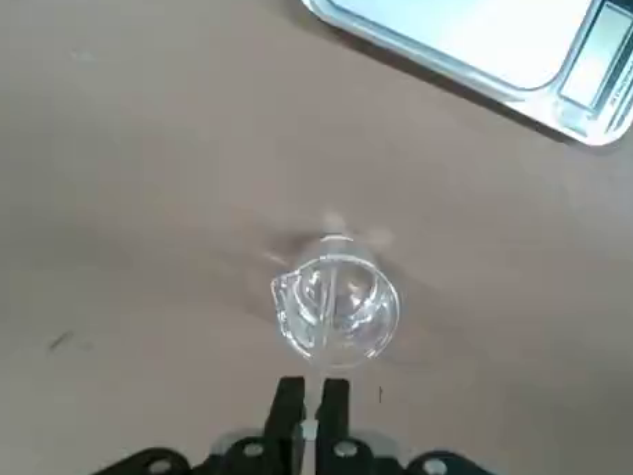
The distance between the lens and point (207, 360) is 34.3 cm.
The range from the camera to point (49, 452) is 35.6 cm.
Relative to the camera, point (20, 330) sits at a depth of 34.1 cm.
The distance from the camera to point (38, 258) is 33.3 cm.
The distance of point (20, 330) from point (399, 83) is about 27.6 cm.
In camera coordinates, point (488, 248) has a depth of 32.6 cm.
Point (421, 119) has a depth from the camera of 31.3 cm.
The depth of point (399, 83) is 31.0 cm.
